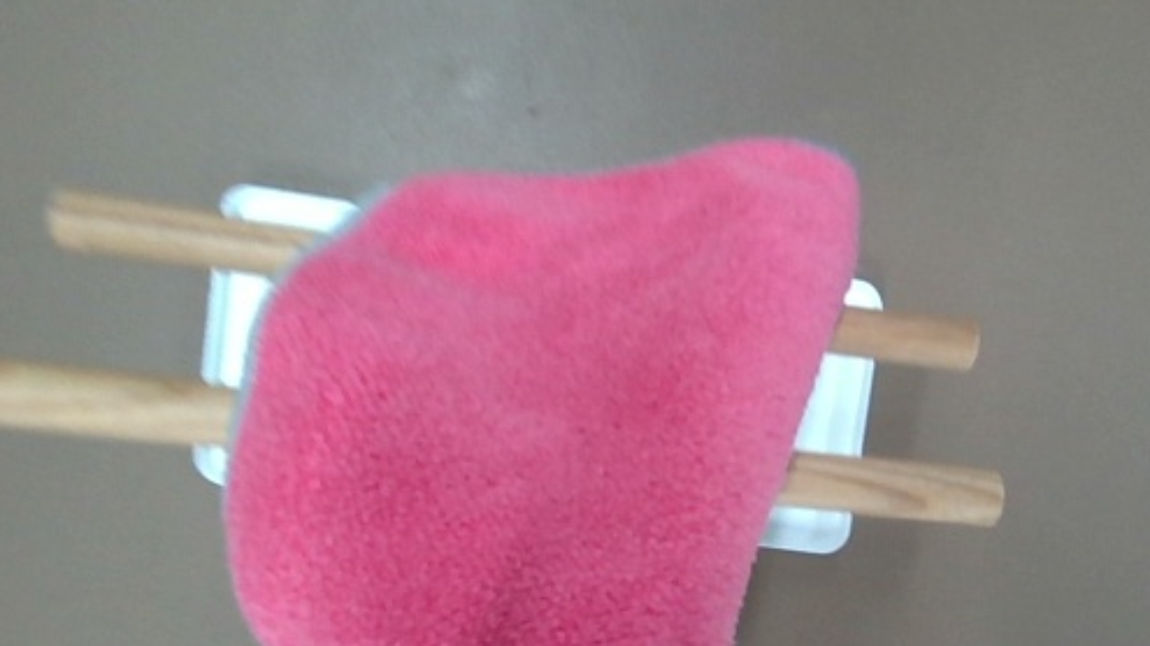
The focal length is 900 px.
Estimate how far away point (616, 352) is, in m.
0.188
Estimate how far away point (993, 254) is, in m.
0.356
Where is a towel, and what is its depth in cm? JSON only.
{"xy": [523, 498], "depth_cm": 16.1}
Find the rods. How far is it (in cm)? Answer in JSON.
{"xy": [909, 342], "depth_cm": 24.9}
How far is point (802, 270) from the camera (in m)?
0.203
